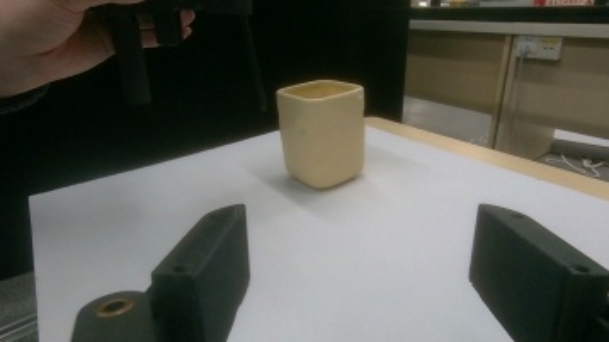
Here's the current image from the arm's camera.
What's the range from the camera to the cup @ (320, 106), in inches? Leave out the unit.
15.4
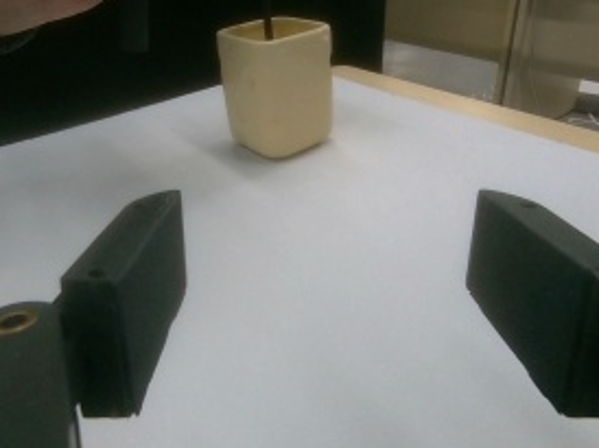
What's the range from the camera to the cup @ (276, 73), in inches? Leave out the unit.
15.6
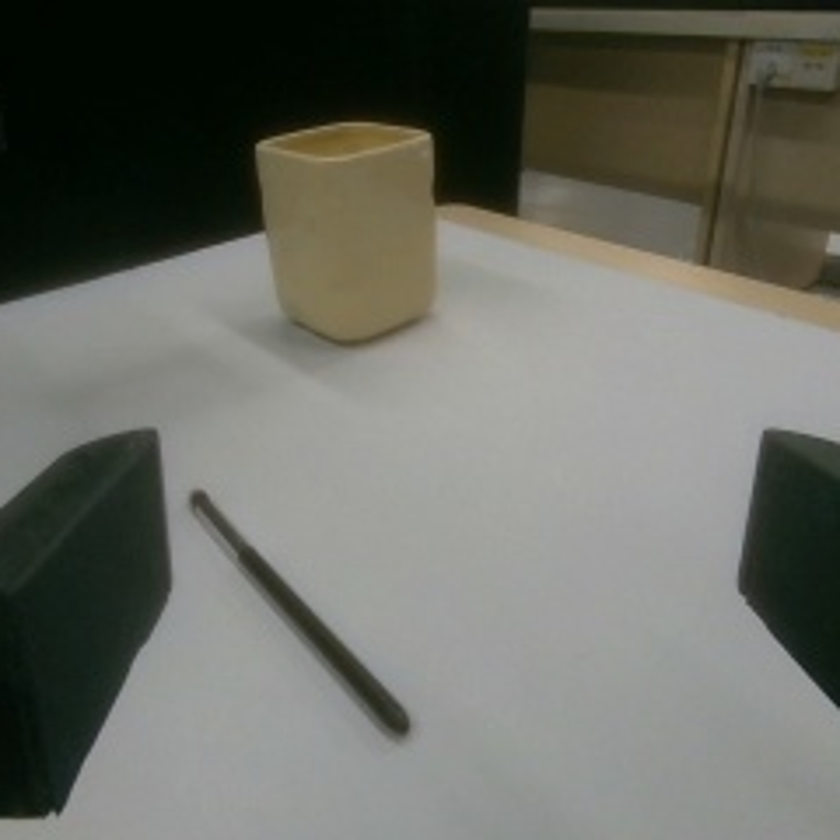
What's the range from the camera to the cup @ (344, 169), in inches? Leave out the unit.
15.8
